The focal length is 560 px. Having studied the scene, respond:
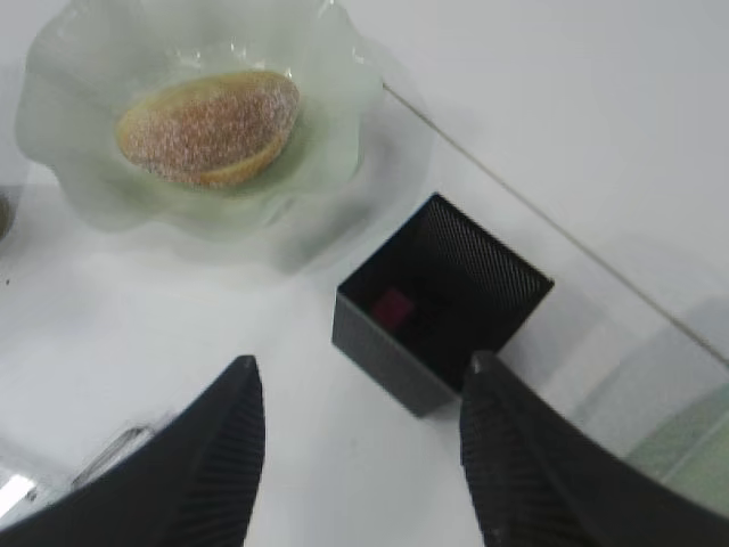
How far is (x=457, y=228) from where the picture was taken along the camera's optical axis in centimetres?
27.4

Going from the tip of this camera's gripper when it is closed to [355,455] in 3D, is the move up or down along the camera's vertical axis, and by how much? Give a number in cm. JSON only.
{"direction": "down", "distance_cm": 9.1}

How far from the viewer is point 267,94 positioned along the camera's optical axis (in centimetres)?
34.4

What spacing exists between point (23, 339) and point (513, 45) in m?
0.403

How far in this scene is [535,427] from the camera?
3.38 inches

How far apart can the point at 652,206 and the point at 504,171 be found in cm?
10.6

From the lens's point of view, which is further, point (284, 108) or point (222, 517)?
point (284, 108)

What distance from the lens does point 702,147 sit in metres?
0.418

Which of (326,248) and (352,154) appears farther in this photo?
(326,248)

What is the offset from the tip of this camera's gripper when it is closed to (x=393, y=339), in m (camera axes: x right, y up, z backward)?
(0.013, -0.012, -0.119)

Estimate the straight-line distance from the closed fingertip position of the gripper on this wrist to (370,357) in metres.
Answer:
0.176

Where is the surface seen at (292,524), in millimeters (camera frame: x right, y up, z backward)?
(-41, -149, -307)

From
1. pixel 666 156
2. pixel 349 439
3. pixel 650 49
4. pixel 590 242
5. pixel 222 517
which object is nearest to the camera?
pixel 222 517

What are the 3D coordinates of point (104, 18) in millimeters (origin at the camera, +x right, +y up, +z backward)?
(-174, 155, -374)

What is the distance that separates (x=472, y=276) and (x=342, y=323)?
0.076 m

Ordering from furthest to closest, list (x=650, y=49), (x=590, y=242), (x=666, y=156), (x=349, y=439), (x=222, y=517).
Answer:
1. (x=650, y=49)
2. (x=666, y=156)
3. (x=590, y=242)
4. (x=349, y=439)
5. (x=222, y=517)

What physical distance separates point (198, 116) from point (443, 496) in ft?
0.846

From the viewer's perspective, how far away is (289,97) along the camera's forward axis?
361 mm

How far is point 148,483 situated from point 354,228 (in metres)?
0.308

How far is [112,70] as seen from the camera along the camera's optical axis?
1.263 ft

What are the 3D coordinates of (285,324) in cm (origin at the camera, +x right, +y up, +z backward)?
(-5.1, -4.5, -34.7)

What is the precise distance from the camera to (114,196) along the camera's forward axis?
1.120ft

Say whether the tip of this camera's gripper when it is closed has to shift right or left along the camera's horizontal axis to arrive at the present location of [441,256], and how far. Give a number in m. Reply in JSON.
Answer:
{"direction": "right", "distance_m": 0.043}

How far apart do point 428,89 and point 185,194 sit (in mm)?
195

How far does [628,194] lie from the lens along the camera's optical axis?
1.309 feet

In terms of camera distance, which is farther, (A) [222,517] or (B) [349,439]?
(B) [349,439]

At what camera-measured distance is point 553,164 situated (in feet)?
1.328
